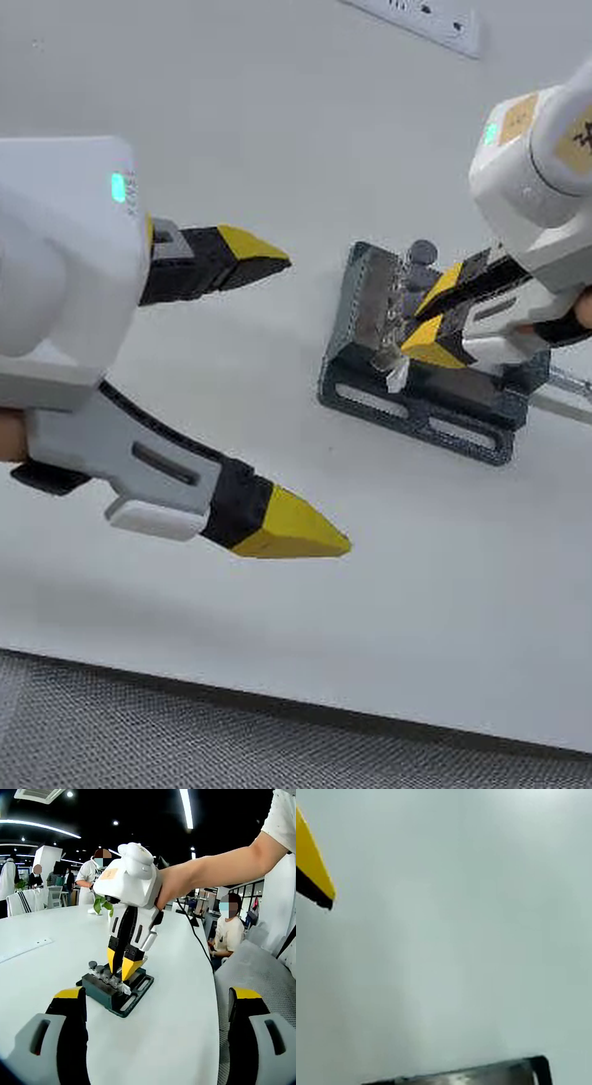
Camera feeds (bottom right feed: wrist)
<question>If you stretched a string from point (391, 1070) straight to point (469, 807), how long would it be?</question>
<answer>about 0.302 meters</answer>
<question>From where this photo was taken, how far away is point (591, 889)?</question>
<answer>about 0.283 meters</answer>
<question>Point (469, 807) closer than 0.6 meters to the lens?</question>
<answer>yep</answer>
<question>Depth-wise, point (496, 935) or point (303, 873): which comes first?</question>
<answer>point (303, 873)</answer>
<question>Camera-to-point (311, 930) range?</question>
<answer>about 0.225 meters</answer>
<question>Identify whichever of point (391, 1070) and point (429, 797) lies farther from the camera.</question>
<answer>point (429, 797)</answer>
